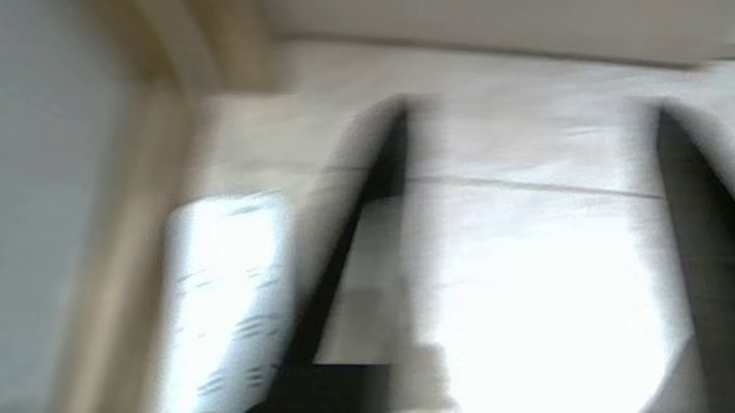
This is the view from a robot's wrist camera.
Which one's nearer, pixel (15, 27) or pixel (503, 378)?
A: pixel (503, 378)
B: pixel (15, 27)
B
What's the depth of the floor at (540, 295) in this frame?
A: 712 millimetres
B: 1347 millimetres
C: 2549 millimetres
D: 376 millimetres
A
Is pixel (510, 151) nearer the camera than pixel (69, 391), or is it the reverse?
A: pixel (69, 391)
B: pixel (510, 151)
A
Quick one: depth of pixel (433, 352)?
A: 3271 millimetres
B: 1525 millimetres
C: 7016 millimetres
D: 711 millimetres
D
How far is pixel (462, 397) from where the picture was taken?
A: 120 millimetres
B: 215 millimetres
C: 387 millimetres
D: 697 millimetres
D
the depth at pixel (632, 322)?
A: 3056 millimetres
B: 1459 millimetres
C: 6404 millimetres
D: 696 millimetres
D
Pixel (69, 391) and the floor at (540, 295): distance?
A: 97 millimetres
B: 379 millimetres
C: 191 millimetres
B
